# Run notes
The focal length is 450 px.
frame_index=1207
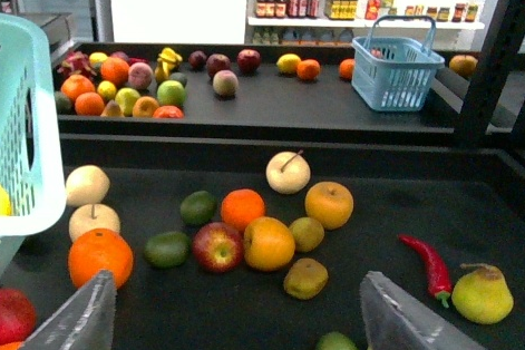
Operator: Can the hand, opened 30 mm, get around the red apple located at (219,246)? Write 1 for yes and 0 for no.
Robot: 0
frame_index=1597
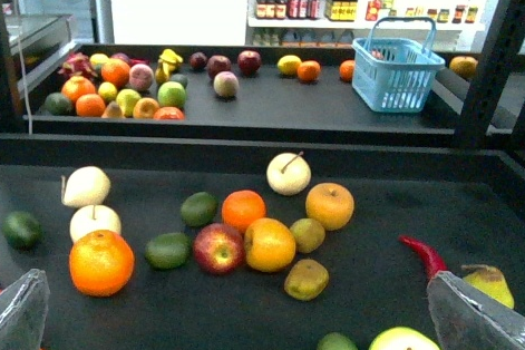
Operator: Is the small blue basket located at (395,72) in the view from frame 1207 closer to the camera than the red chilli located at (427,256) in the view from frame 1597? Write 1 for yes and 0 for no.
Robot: 0
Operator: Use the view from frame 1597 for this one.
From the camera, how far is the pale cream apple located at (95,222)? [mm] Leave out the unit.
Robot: 719
